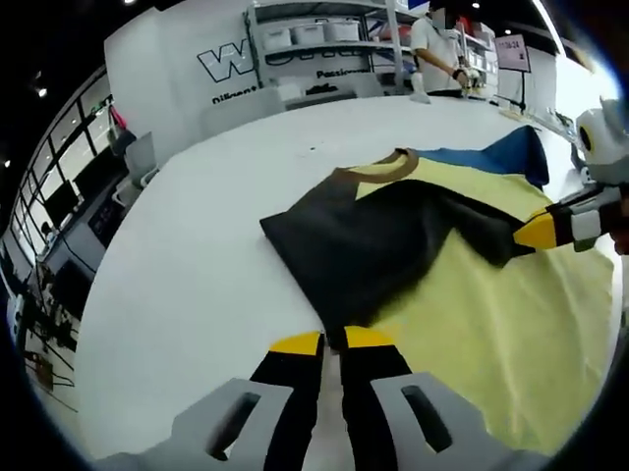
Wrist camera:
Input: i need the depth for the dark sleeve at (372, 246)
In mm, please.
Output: 164
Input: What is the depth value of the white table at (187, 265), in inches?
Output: 8
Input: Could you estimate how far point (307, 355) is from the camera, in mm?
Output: 77
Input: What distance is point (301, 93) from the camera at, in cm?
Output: 167
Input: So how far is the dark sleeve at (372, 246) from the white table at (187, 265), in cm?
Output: 19
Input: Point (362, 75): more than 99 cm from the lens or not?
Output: yes
